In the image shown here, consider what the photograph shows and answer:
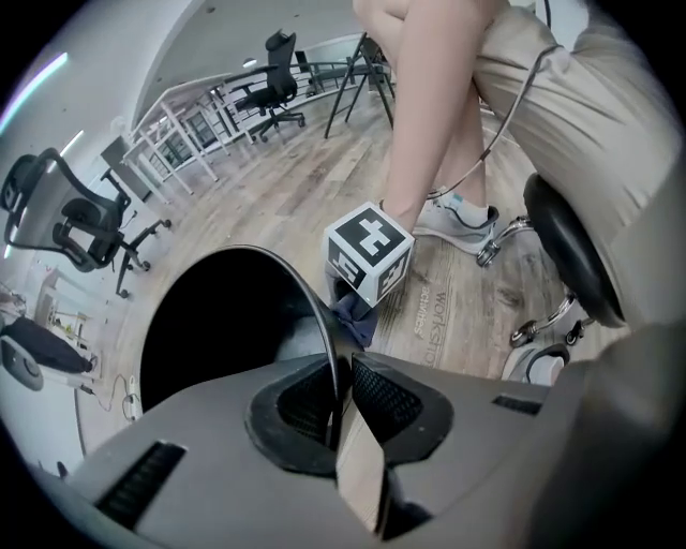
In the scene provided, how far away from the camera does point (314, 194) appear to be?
0.571m

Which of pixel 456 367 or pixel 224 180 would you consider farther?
pixel 224 180

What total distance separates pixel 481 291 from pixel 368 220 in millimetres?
342

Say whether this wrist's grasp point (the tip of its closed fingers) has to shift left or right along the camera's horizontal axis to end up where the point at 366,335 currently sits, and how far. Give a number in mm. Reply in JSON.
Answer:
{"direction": "right", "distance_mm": 32}

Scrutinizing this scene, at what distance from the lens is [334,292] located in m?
0.282

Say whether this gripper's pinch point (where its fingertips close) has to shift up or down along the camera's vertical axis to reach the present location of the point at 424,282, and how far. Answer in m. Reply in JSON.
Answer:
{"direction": "up", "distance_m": 0.034}

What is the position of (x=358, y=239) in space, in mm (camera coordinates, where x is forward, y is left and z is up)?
(145, -13, 31)

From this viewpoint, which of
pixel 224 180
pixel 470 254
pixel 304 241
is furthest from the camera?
pixel 224 180

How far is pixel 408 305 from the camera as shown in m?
0.327

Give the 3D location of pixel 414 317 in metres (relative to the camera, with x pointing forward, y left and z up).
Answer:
(0.312, -0.143, -0.091)

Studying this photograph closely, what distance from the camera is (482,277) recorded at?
0.320 m

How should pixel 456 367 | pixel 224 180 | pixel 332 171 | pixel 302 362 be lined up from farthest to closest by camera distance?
pixel 224 180 > pixel 332 171 > pixel 456 367 > pixel 302 362

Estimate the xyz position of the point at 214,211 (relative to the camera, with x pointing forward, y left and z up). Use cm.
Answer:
(71.3, 70.8, 34.1)

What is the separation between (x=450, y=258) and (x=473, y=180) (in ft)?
0.612

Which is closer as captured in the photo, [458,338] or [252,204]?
[458,338]

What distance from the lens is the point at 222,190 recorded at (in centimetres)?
83.9

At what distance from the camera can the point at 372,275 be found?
0.135m

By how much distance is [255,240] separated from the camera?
511 millimetres

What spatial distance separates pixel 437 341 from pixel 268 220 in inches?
24.95

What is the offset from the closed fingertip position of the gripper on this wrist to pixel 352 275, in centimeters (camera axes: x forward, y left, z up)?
(5.4, 0.0, 5.2)

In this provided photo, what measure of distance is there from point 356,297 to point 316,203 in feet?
1.357

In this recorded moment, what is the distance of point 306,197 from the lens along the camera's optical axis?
0.572m

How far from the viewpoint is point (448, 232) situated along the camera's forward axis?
0.343 metres

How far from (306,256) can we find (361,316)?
0.796 ft

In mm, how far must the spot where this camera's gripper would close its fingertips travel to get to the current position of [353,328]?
169

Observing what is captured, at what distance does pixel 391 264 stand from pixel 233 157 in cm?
202.6
